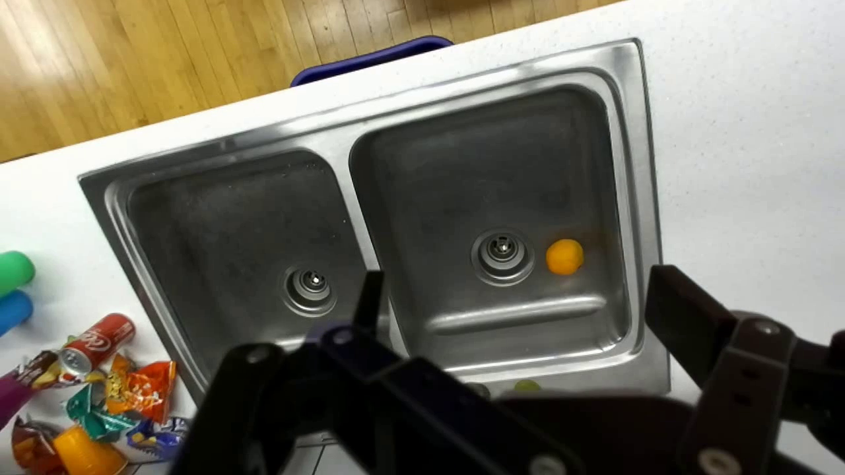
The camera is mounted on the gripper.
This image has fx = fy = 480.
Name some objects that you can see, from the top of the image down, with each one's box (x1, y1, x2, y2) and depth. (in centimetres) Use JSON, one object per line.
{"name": "dark blue plastic bin", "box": [291, 36, 453, 86], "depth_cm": 94.3}
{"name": "stainless steel sink", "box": [81, 41, 669, 398], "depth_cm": 82.3}
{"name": "orange ball", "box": [546, 239, 584, 275], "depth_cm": 82.0}
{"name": "green cup", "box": [0, 251, 35, 298], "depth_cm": 80.0}
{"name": "blue cup", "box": [0, 290, 34, 336], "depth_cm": 82.3}
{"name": "red soda can", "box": [59, 313, 135, 374], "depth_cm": 75.2}
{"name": "orange snack bag", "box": [106, 354, 176, 424], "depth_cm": 84.7}
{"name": "purple cup", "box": [0, 371, 36, 429], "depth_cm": 84.1}
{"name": "orange plastic cup", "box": [53, 425, 127, 475], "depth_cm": 90.8}

